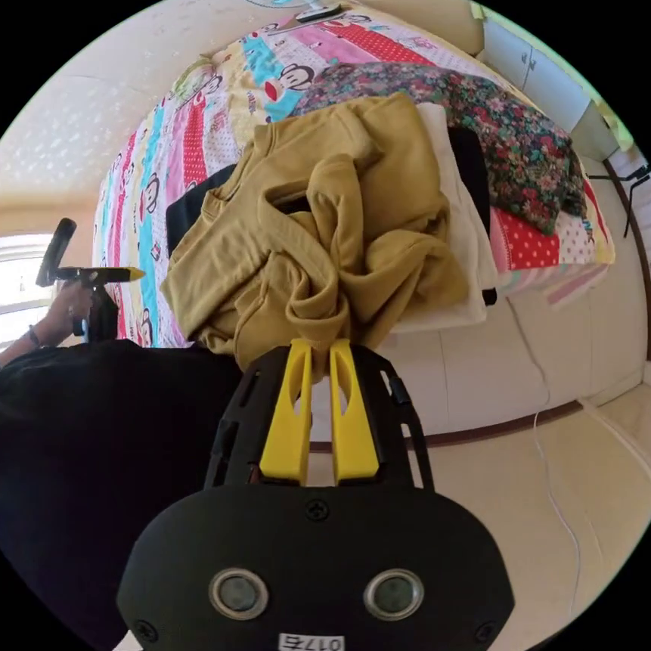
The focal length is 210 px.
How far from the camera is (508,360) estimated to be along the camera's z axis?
0.692 m

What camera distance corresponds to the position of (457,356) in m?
0.782

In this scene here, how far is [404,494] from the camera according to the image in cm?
4.3

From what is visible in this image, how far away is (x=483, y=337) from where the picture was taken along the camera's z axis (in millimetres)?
740

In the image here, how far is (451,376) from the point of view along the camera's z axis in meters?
0.790

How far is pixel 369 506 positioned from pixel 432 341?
35.04 inches

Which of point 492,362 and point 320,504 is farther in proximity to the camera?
point 492,362

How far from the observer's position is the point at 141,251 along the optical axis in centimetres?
54.5

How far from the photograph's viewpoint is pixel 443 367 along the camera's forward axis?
80.2cm

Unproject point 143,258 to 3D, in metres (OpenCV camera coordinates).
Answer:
(-0.610, -0.243, 0.542)

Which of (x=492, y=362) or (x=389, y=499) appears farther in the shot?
(x=492, y=362)

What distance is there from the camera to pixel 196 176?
420mm

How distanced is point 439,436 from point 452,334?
0.449 metres

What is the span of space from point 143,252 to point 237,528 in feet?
2.759

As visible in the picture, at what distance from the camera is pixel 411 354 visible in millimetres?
847

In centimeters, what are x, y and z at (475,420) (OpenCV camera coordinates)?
(66.2, 39.6, 73.4)

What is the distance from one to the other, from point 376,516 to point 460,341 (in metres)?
0.918

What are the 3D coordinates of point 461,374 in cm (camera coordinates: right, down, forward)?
(57.5, 19.3, 77.3)
